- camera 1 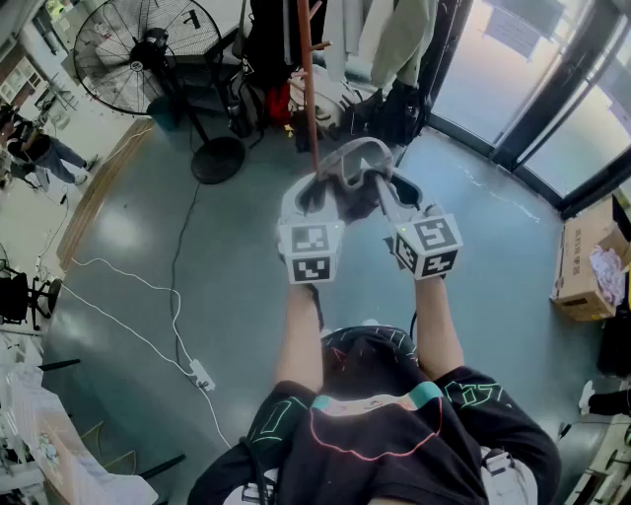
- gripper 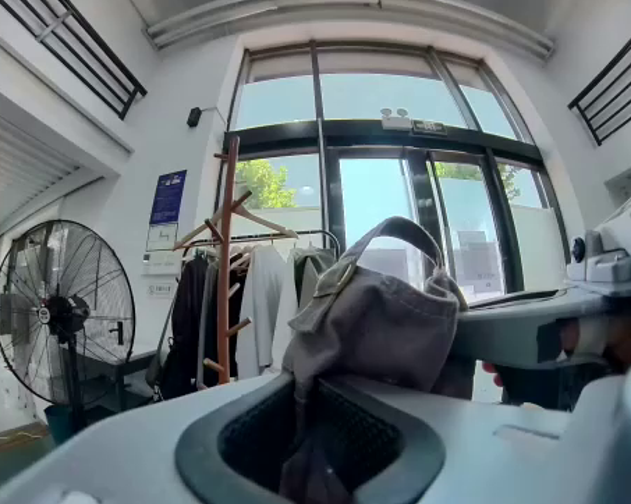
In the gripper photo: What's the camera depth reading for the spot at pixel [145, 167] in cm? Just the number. 149
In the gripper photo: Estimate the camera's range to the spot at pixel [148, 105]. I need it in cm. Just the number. 170
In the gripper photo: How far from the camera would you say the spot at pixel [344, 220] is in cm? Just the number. 160
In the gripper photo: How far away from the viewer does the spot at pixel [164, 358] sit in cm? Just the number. 103
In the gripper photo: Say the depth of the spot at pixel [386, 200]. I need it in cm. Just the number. 165
